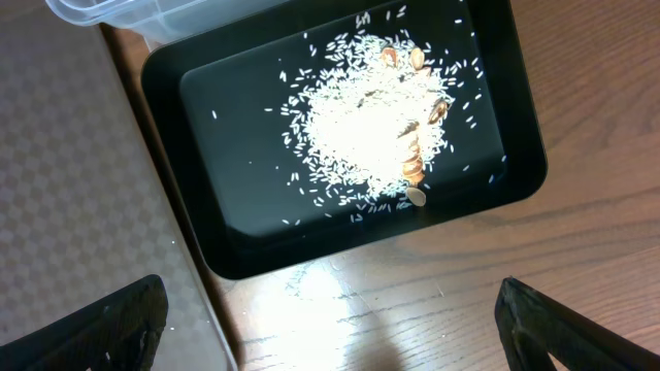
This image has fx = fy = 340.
In the camera on the hand, the black tray at x=211, y=72 is how much up or down from the gripper center line? Round it. Tell me briefly.
Around 4 centimeters up, I think.
can u tell if the black tray at x=211, y=72 is left or right of gripper
Tell me briefly.
Left, I think.
How much does the wrist need to advance for the fingertips to be even with the black tray at x=211, y=72? Round it. Tell me briefly.
22 centimeters more.
